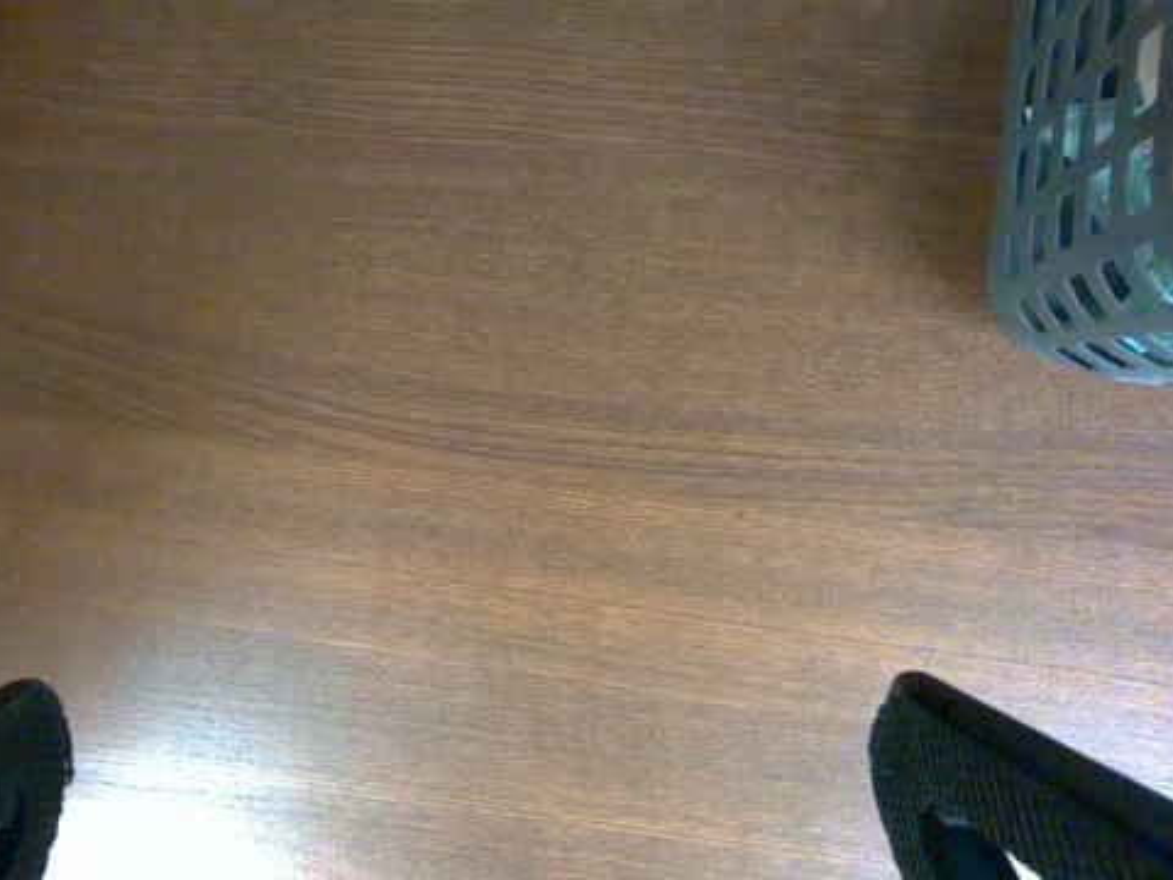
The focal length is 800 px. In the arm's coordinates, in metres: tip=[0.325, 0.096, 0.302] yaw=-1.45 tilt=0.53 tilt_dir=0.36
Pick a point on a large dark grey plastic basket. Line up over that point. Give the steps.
Large dark grey plastic basket: at (1137, 304)
Going straight down, the gripper lands at: (572, 544)
Offset right in the image: about 0.187 m
Offset up in the image: about 0.090 m
Image right, in the arm's axes = (cos(yaw), sin(yaw)) = (cos(-1.45), sin(-1.45)) = (0.121, -0.993)
Image up, in the arm's axes = (-sin(yaw), cos(yaw)) = (0.993, 0.121)
Move = offset right * image right + offset up * image up = 0.187 * (0.121, -0.993) + 0.090 * (0.993, 0.121) = (0.112, -0.175) m
Goal = tip + move = (0.325, 0.096) + (0.112, -0.175) = (0.437, -0.079) m
Length of the move = sqrt(0.112^2 + (-0.175)^2) = 0.208 m
Already lined up (within 0.02 m)? 0.208 >= 0.02, so no
